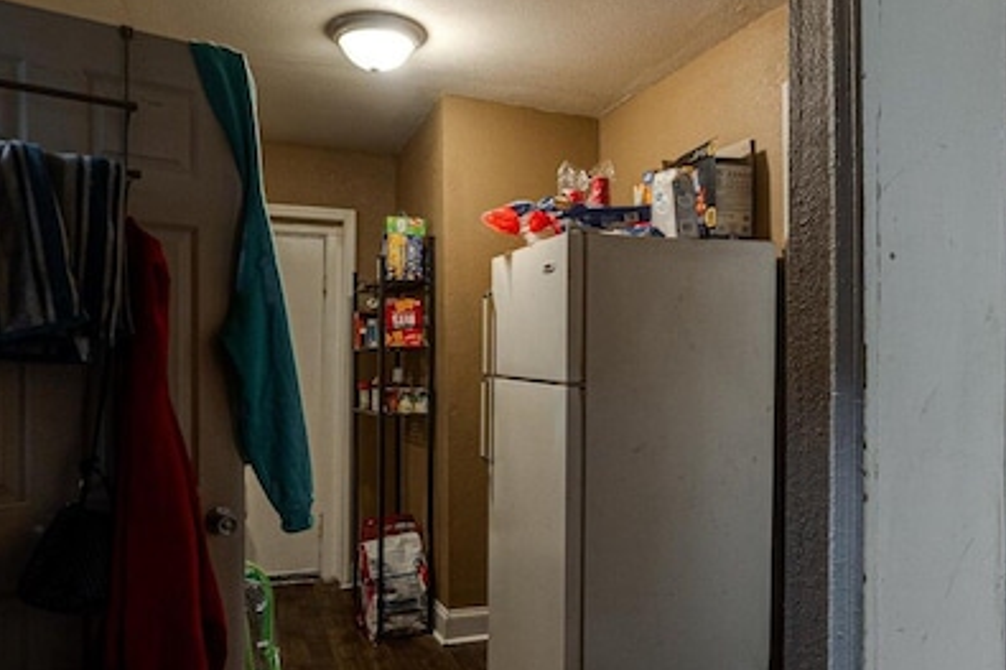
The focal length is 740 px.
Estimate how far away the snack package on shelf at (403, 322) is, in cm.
352.7
